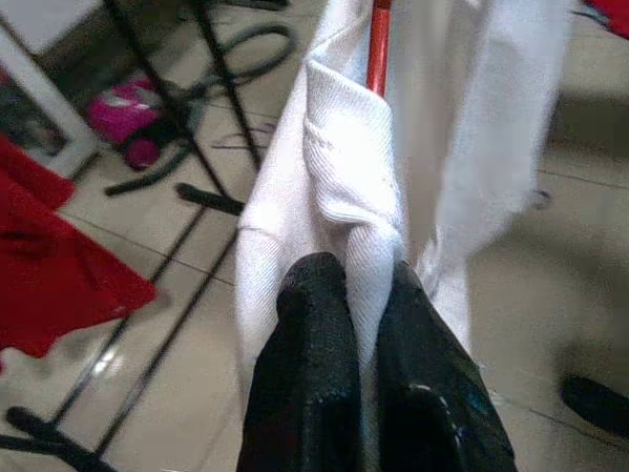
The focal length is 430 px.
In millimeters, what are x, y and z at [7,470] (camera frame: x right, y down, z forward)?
(-642, 491, 877)

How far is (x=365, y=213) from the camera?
0.239 ft

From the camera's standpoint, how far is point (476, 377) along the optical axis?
64 mm

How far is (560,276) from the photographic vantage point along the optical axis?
0.886m

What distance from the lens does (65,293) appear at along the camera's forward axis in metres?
0.716

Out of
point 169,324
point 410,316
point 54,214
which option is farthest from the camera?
point 169,324

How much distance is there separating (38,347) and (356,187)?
2.936 feet

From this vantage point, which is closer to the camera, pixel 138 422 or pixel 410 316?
pixel 410 316

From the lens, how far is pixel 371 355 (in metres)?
0.065

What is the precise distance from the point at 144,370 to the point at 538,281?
876 mm

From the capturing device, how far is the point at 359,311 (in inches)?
2.60

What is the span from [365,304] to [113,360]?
1046 millimetres

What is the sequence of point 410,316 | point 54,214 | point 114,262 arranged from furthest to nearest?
1. point 114,262
2. point 54,214
3. point 410,316

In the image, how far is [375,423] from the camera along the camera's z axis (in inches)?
2.44

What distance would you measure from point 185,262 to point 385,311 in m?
1.053

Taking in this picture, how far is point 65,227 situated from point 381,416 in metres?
0.633

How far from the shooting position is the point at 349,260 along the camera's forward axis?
0.071 m

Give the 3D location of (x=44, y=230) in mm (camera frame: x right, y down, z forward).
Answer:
(-365, -7, 569)

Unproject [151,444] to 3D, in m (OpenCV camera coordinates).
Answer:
(-0.332, 0.425, 0.853)

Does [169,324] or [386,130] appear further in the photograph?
[169,324]

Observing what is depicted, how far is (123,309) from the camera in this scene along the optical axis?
2.713 ft
